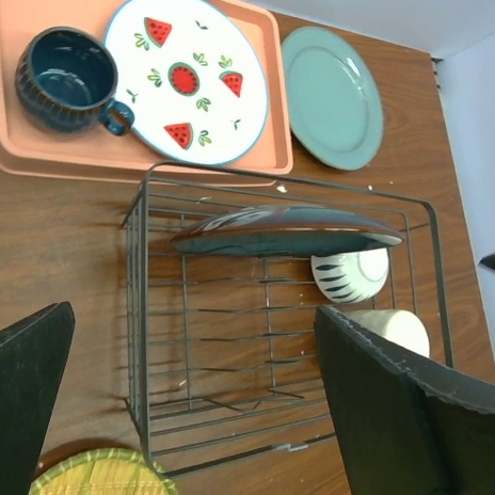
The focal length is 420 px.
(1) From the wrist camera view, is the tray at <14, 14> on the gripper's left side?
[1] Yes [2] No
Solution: 1
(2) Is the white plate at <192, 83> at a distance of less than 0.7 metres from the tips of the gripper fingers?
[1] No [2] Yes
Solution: 2
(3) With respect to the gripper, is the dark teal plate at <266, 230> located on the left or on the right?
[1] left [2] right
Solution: 2
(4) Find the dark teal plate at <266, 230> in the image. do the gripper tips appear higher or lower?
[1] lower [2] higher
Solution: 1
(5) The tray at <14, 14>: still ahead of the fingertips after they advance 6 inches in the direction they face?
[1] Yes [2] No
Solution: 1
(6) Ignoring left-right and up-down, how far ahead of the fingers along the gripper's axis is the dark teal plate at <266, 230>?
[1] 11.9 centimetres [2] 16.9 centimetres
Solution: 1
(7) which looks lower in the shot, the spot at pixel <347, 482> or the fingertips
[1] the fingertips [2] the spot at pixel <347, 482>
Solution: 2
